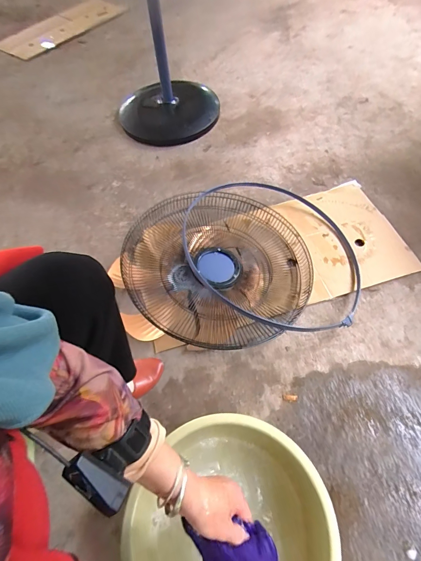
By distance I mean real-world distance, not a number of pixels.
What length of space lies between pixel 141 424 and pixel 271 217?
0.658 m

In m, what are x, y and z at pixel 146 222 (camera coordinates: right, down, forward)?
(-0.169, -0.152, 0.797)

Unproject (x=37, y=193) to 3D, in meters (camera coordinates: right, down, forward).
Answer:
(-0.554, -0.278, 0.968)

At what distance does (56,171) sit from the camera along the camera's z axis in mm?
1014

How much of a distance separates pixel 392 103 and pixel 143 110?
0.918m

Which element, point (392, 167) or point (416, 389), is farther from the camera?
point (392, 167)

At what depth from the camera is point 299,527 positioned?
53.6cm

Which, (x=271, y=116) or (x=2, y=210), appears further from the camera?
(x=271, y=116)

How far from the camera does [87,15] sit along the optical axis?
5.094 feet

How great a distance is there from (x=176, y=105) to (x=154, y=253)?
0.610 m

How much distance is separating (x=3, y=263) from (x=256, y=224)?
2.072ft

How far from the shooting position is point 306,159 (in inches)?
39.71

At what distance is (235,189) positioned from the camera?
3.027 ft

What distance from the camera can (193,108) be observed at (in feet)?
3.494

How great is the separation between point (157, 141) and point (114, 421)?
94.3cm

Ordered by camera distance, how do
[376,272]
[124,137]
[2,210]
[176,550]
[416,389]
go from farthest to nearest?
[124,137]
[2,210]
[376,272]
[416,389]
[176,550]

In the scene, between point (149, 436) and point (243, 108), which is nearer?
point (149, 436)

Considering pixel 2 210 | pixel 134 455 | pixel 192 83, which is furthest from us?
pixel 192 83

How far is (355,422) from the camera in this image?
62.9 centimetres

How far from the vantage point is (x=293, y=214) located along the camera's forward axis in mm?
883

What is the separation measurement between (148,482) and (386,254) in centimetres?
77.3

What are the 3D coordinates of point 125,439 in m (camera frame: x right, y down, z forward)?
(-0.093, 0.174, 0.333)

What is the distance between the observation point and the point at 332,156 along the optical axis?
3.316 ft
